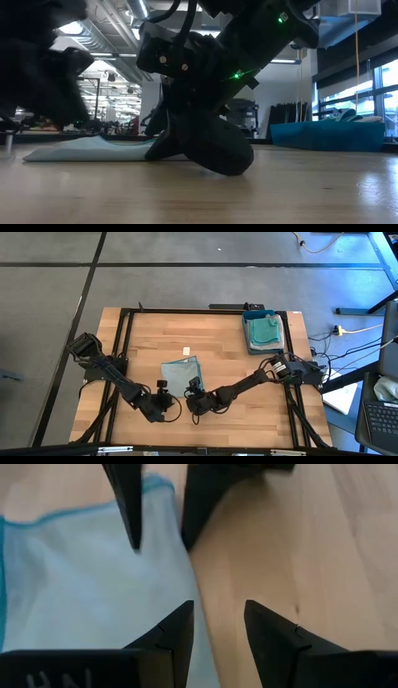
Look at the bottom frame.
end effector tip to the cloth seen at 75,576 distance	15.4 cm
